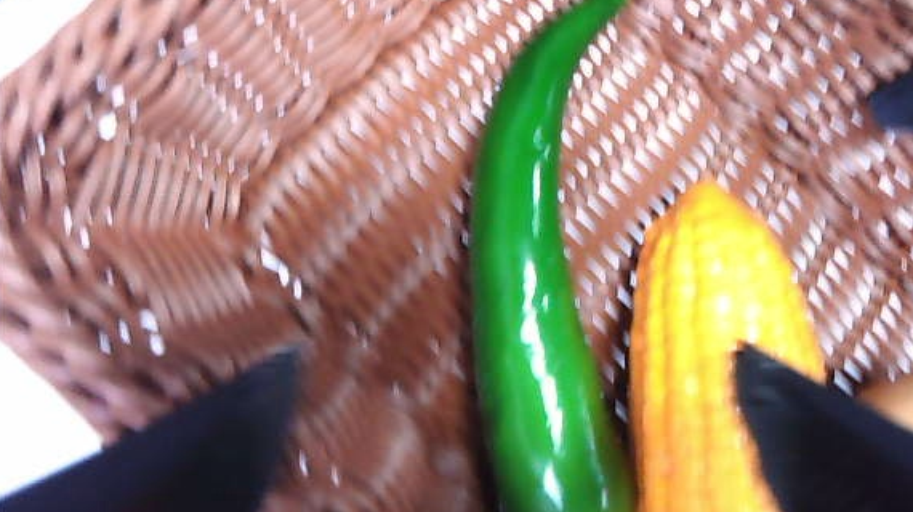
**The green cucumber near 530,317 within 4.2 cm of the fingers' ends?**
no

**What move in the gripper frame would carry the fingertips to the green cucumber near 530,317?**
0.4 cm right, 2.3 cm down, 6.2 cm forward

